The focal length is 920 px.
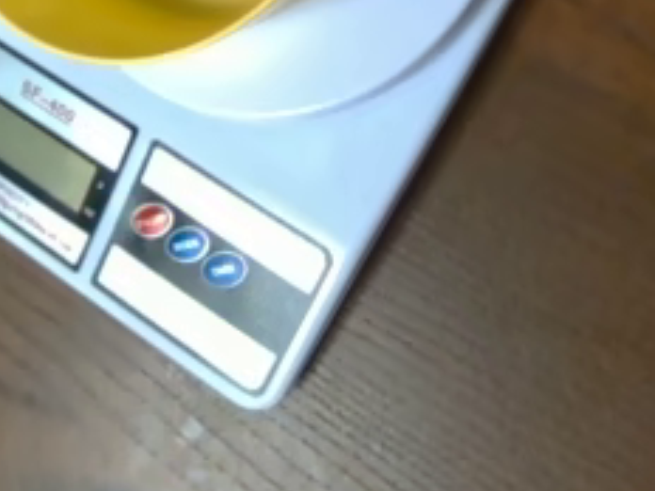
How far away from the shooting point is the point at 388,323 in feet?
0.951

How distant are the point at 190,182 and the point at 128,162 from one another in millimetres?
23

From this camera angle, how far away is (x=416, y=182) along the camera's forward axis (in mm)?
282

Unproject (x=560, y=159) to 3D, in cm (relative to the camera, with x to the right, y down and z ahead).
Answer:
(6.6, -2.5, 27.0)

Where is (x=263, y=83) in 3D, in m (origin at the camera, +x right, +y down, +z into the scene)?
(-0.018, -0.046, 0.256)

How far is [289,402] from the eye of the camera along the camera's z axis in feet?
0.992

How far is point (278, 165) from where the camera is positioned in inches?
10.62

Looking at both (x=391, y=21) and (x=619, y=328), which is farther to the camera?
(x=619, y=328)

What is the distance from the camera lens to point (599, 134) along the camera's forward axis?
26.6 centimetres

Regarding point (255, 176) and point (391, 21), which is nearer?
point (391, 21)

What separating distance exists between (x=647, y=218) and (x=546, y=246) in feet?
0.094

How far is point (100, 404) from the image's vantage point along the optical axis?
323mm

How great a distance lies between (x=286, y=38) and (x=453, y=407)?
123 millimetres

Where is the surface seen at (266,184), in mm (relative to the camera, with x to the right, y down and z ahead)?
(-18, -18, 272)

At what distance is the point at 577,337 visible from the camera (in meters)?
0.275

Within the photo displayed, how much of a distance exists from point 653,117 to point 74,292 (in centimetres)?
19.6

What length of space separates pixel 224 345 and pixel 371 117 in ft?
0.281

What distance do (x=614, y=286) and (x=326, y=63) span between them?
0.104 metres

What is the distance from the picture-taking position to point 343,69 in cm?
24.7

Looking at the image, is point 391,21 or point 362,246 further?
point 362,246

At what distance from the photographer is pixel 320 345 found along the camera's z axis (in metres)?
0.297
